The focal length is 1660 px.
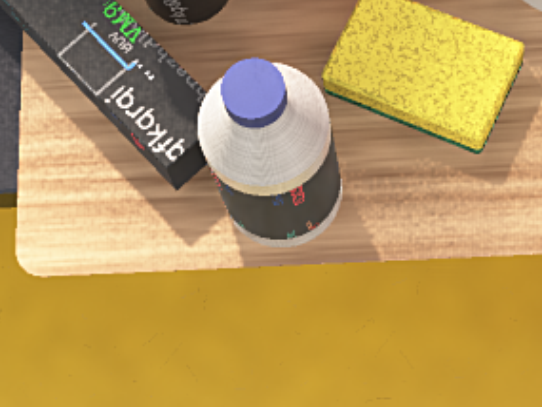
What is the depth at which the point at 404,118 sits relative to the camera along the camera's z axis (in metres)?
0.901

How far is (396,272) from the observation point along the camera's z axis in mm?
1602

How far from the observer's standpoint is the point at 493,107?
0.884 meters

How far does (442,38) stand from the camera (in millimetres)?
898

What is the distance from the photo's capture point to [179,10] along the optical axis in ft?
3.016
